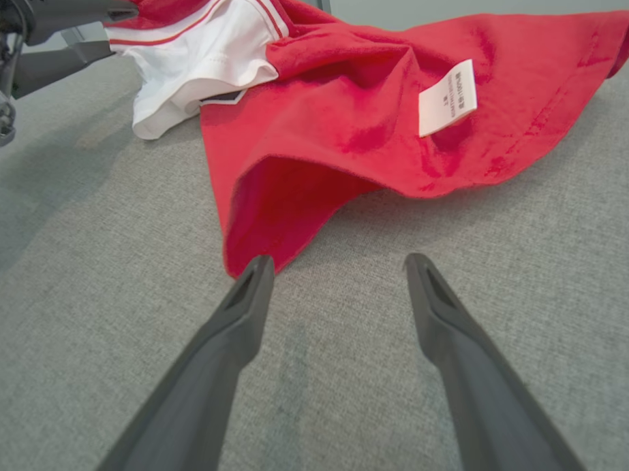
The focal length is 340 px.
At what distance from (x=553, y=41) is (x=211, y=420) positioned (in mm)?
210

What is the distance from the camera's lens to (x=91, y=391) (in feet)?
0.431

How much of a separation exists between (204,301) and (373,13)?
62.9cm

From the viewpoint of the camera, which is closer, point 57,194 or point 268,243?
point 268,243

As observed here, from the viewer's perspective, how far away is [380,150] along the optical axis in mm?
154

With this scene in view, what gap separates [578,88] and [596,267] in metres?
0.080

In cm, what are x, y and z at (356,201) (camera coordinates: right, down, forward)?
(1.9, -1.5, 15.4)

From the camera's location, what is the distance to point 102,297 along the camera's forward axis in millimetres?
154

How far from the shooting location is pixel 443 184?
0.138 metres

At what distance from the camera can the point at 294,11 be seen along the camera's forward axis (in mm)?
239

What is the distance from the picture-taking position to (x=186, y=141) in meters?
0.213

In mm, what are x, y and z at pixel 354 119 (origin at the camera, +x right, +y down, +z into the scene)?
(18, -52, 152)

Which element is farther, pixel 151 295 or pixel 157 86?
pixel 157 86

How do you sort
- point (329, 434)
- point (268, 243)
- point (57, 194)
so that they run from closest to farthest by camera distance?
point (329, 434) < point (268, 243) < point (57, 194)

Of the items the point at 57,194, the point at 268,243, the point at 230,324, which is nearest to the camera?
the point at 230,324

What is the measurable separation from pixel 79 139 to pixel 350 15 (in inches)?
21.58

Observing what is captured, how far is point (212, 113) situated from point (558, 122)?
0.187 meters

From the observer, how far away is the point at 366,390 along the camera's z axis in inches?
4.24

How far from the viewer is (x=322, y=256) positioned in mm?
140

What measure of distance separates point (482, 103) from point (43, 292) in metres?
0.228

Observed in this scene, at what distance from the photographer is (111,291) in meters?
0.154

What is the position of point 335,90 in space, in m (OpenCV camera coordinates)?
(0.011, -0.071, 0.167)

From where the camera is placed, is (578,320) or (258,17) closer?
(578,320)
